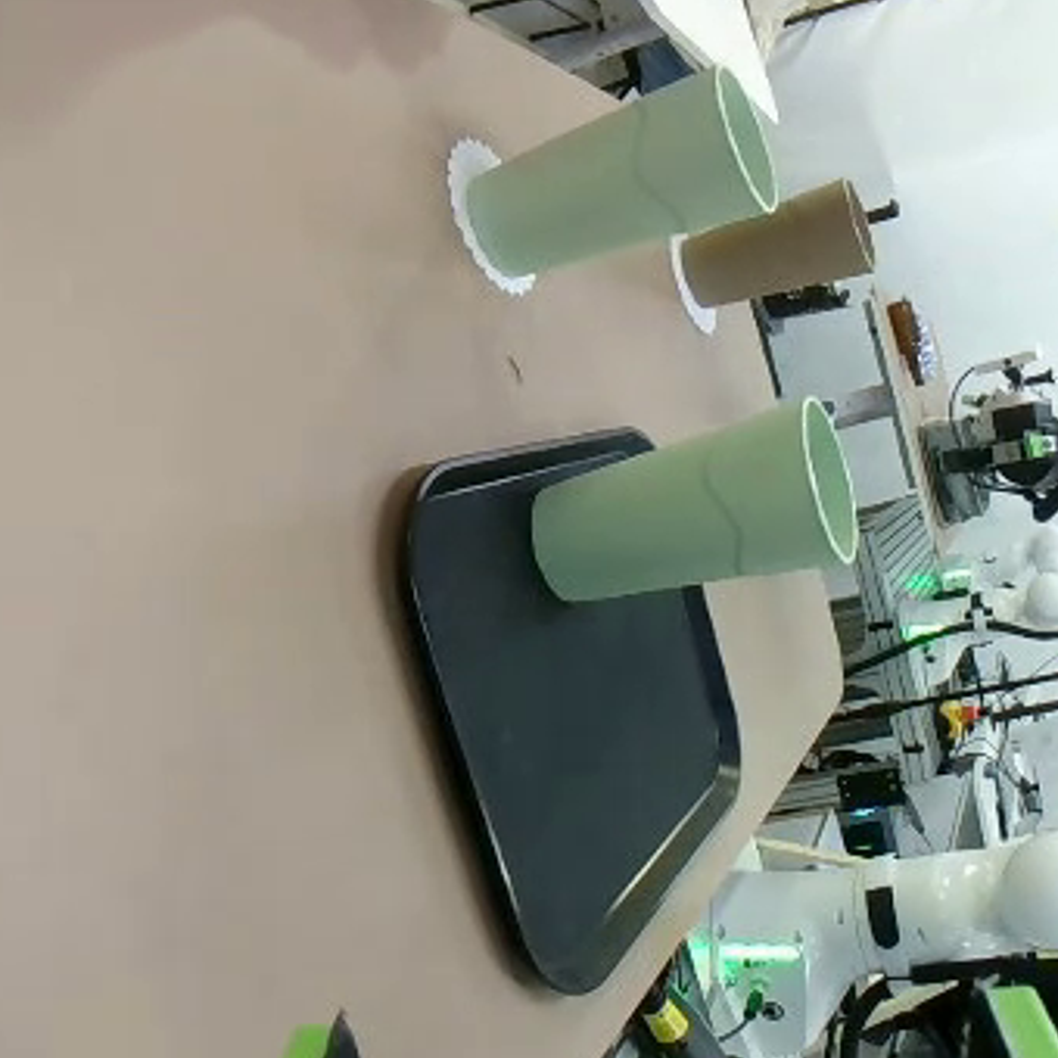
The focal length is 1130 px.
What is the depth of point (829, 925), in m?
1.039
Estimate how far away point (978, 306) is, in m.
3.309
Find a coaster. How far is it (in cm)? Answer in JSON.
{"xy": [458, 206], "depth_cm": 58.3}
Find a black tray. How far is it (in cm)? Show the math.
Pixel: (577, 707)
Edge pixels: (503, 453), (654, 914)
Span in pixels = √((654 − 503)² + (914 − 453)²) = 485 px
Actual span ≈ 26.4 cm
Distance from the camera = focal length × actual span ÷ span in pixels = 1130 × 26.4 ÷ 485 = 61.5 cm
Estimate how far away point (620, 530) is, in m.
0.567
